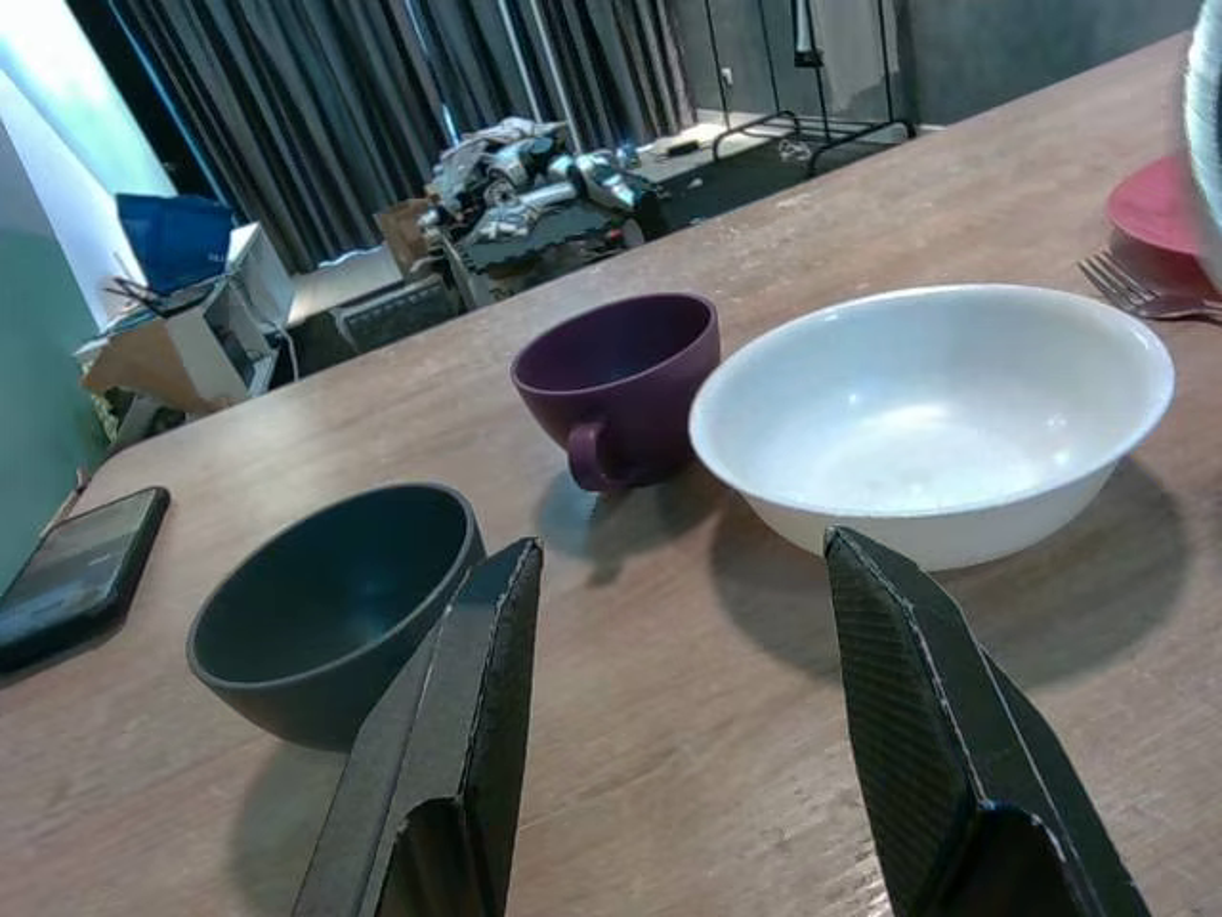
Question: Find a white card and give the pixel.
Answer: The camera can't see the white card from here.

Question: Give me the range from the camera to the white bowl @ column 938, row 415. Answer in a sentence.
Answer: The white bowl @ column 938, row 415 sits about 319 mm away.

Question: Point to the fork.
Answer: column 1146, row 291

